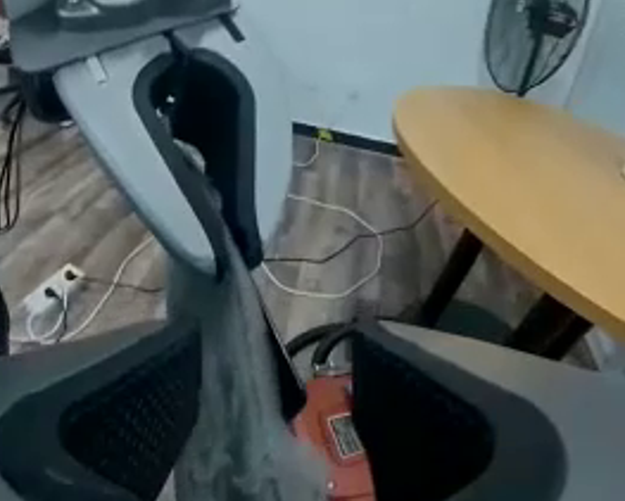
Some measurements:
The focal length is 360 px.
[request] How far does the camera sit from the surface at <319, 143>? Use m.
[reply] 2.12
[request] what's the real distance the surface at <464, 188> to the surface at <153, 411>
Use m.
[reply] 0.50
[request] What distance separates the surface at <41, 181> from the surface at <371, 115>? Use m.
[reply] 1.81
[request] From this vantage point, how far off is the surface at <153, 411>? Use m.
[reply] 0.08
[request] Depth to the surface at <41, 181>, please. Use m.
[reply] 1.33
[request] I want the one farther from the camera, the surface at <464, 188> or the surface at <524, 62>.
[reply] surface at <524, 62>
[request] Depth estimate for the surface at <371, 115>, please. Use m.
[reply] 2.03
